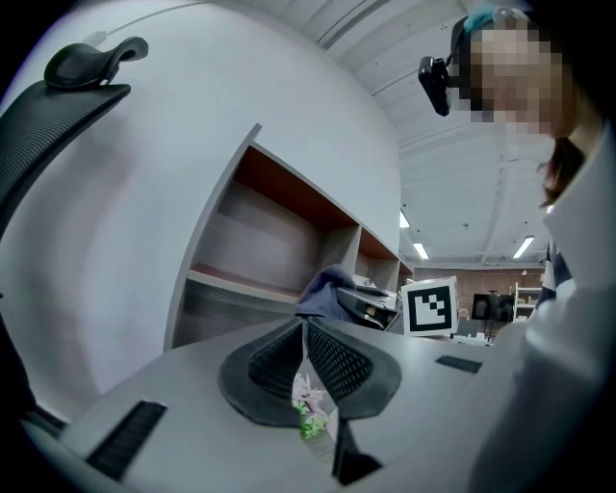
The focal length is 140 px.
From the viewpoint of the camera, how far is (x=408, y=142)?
1.345m

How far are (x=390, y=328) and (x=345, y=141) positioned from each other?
0.727m

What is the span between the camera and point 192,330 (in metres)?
0.236

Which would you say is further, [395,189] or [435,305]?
[395,189]

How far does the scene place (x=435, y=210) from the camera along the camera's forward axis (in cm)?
210.3

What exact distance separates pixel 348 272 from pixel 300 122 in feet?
1.742

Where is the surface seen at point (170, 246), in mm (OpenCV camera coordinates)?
(-273, -1, 231)

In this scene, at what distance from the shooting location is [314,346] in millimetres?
93

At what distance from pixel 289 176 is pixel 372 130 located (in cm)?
95.6

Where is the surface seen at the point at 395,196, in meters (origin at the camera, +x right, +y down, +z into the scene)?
(0.613, -0.342, 0.882)

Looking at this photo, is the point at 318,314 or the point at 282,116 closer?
the point at 318,314

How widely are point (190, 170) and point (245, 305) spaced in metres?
0.332

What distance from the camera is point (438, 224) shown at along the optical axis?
237.6 cm

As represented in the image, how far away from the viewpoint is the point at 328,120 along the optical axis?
518mm

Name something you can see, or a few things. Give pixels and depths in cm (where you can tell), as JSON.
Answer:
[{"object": "black chair", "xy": [58, 106]}, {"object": "wooden shelf", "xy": [241, 288], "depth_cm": 19.1}, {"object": "blue cloth", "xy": [323, 288], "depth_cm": 25.9}]

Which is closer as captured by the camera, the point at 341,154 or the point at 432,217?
the point at 341,154

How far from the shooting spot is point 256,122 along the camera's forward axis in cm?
33.7

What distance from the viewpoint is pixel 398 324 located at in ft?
0.509
